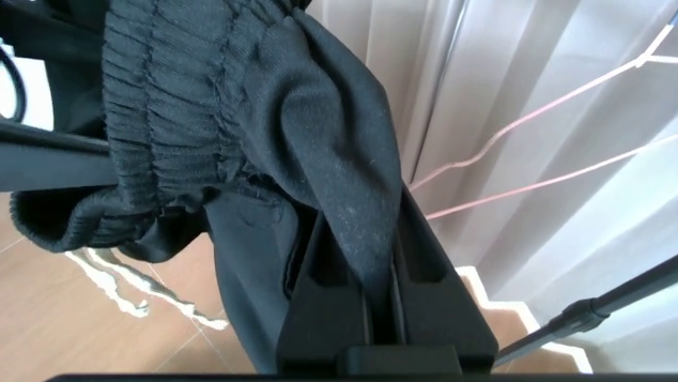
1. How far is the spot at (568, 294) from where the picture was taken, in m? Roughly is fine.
0.99
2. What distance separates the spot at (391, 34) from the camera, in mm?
825
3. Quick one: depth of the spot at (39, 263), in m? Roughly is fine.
1.28
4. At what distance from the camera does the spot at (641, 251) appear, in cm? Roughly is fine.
75
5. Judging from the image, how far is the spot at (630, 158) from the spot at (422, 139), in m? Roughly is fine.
0.47
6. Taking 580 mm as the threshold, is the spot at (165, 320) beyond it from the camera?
Yes
